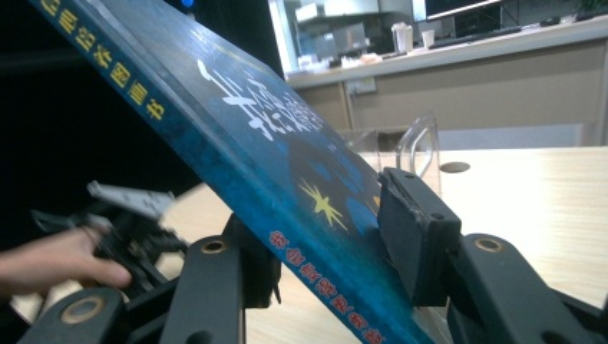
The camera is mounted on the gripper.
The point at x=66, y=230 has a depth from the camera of 348 mm.
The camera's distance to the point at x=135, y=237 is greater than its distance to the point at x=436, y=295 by 261 mm.
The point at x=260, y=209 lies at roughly 66 mm from the camera.
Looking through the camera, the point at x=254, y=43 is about 1519 mm away.
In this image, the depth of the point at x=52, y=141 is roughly 1083 mm.
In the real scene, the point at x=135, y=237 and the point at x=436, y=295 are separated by 341 mm, point to point.
